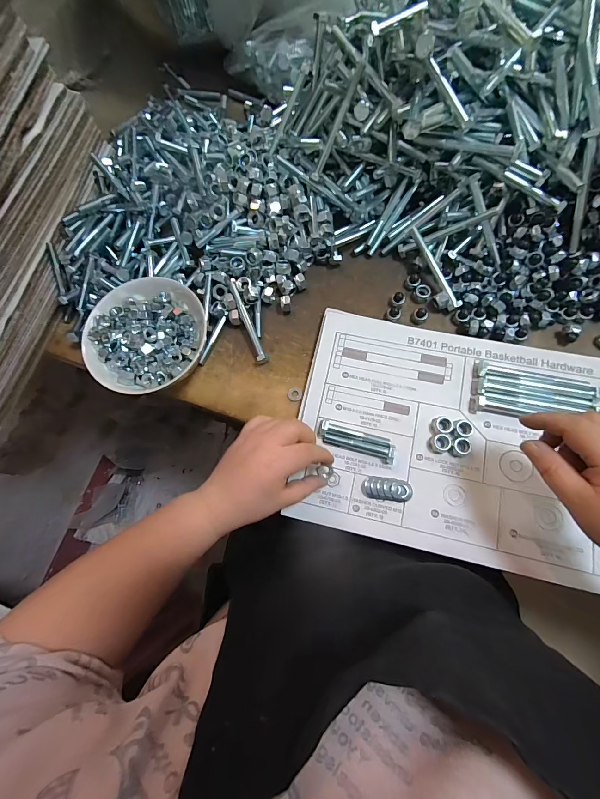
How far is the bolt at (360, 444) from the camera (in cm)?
34.5
